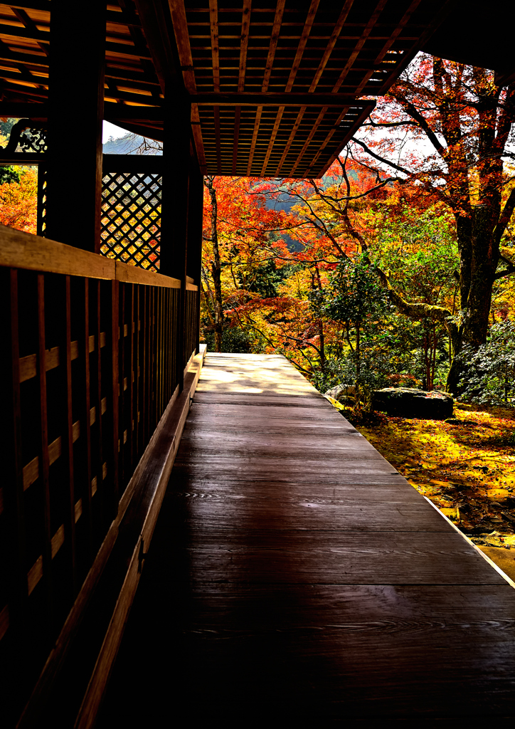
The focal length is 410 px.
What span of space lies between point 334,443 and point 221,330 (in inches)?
336

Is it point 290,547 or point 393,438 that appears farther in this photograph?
point 393,438

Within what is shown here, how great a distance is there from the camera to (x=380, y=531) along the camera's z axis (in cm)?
171

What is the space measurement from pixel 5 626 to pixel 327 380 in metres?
8.11

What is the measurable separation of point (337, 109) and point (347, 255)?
706 centimetres

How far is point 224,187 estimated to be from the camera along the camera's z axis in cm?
1015

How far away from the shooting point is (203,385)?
448cm

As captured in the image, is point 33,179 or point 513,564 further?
point 33,179

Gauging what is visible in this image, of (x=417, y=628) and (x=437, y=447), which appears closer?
(x=417, y=628)

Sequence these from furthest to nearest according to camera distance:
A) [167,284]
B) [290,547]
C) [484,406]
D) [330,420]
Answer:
[484,406] > [330,420] > [167,284] > [290,547]

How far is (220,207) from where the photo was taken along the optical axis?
10.2 m

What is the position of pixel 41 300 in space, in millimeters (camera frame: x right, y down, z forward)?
(-363, -107, 687)

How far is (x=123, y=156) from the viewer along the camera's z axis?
381 cm

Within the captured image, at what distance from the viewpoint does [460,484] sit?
15.6 feet

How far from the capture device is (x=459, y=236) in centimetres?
856

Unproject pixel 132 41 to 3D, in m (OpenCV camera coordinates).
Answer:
(-0.85, -2.21, 2.79)

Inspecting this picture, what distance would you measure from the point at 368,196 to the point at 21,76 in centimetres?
750

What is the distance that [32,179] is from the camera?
29.6ft

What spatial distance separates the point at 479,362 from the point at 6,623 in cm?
759

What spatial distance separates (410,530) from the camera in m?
1.74

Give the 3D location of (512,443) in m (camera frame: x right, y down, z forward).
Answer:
(3.91, 1.20, 6.26)

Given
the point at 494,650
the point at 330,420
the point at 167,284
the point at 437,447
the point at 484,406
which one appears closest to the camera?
the point at 494,650

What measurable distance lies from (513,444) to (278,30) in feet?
20.5
